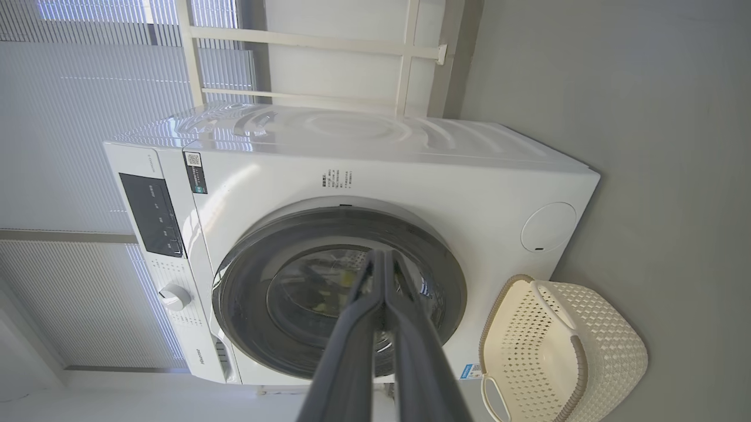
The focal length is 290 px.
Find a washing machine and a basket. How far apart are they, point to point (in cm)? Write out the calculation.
Washing machine: pixel (270, 189), depth ≈ 43.9 cm
Basket: pixel (561, 346), depth ≈ 56.1 cm
Difference in the image plane ≈ 61.2 cm
Depth difference = 56.1 - 43.9 = 12.2 cm
Distance = sqrt(difference in the image plane^2 + depth difference^2) = sqrt(61.2^2 + 12.2^2) = 62.4 cm
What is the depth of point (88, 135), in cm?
102.3
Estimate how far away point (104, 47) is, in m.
0.92
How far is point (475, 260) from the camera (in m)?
0.52
